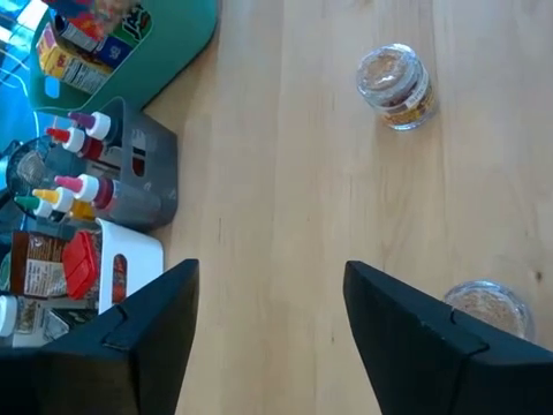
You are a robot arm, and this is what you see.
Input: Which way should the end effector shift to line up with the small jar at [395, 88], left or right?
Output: Right.
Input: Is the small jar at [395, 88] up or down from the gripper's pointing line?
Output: Up.
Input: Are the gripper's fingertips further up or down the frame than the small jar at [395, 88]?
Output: Down.
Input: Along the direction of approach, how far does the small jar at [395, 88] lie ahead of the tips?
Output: Approximately 15.2 cm.
